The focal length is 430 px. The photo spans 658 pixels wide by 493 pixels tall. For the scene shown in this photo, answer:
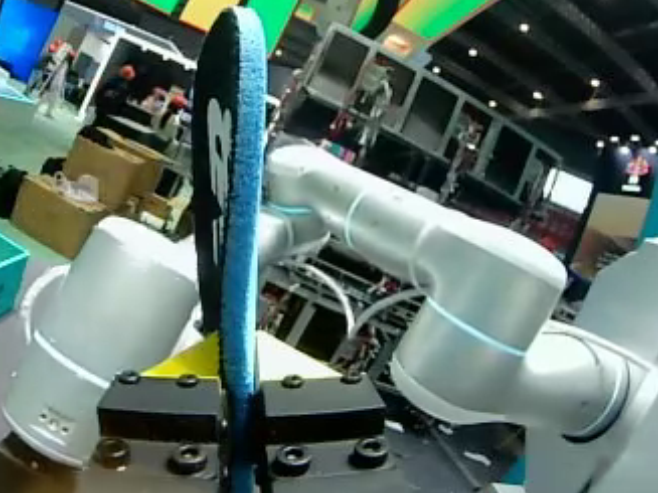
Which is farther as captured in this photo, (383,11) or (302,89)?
(383,11)

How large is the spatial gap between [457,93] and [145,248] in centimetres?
241.1

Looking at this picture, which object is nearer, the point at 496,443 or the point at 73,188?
the point at 73,188

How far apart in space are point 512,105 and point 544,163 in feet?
16.765

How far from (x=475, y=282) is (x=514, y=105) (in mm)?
7628

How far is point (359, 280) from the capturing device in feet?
8.493

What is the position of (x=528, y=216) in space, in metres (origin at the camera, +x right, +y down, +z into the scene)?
(1.284, -0.148, 2.522)

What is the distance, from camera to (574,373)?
1.253ft

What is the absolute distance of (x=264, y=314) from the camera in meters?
2.509

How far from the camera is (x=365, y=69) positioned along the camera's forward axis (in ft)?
7.339

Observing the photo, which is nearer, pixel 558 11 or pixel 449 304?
pixel 449 304

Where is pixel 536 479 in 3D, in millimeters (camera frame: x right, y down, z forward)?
(289, 322, 465)

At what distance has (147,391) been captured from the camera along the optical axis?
0.081m

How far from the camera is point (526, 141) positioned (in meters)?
2.468

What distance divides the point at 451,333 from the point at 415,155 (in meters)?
2.271

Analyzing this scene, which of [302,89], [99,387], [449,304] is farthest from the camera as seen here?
[302,89]

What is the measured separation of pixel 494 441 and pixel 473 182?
84.54 inches

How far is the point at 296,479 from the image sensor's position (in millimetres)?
71

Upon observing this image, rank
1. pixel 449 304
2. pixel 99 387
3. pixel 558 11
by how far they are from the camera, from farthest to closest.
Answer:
pixel 558 11 → pixel 449 304 → pixel 99 387

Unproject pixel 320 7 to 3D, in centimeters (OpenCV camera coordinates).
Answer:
(-2.9, -406.2, 648.4)

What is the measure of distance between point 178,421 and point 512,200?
2691mm

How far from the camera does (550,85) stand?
631.1 cm

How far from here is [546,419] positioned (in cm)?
39.1
